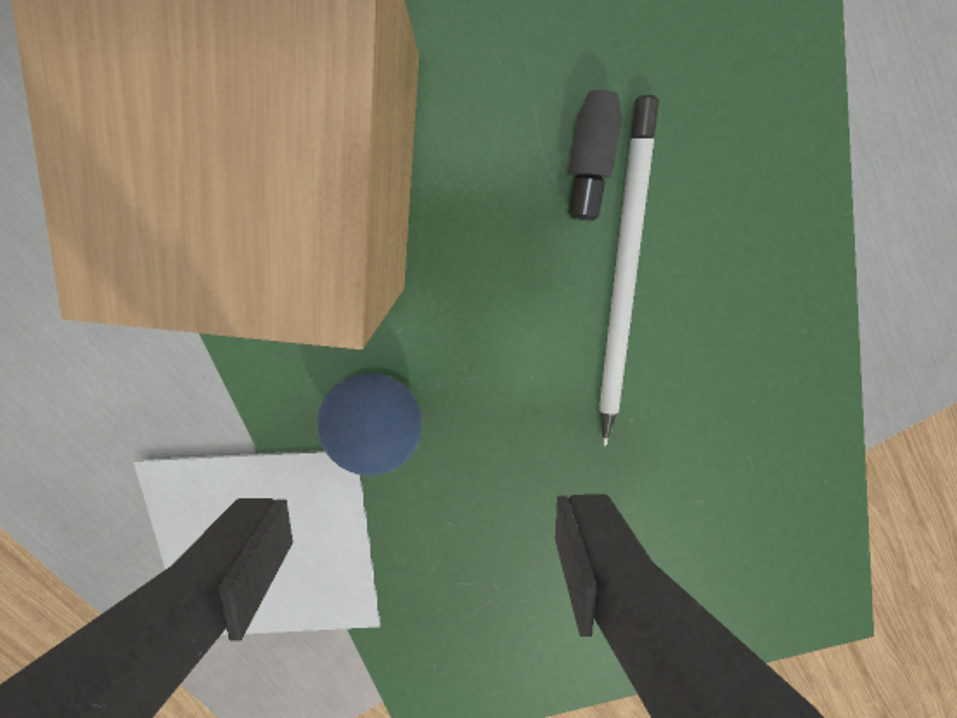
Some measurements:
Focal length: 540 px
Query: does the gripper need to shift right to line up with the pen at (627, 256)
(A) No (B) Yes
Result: B
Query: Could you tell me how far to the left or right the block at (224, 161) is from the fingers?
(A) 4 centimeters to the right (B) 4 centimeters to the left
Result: B
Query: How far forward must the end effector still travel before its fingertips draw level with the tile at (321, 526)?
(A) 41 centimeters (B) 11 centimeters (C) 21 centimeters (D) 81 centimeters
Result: B
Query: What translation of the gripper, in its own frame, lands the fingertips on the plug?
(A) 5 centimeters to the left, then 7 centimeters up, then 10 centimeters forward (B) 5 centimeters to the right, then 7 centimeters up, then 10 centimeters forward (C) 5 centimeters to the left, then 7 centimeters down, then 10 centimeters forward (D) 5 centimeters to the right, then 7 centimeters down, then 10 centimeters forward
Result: B
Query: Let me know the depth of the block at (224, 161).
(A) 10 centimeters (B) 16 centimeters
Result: A
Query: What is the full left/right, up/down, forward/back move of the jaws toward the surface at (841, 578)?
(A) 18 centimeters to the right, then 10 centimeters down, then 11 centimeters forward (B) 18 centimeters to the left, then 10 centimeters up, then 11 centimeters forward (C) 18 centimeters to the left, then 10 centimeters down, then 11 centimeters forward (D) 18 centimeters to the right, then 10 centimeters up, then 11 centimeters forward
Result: A
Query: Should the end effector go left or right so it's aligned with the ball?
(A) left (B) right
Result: A
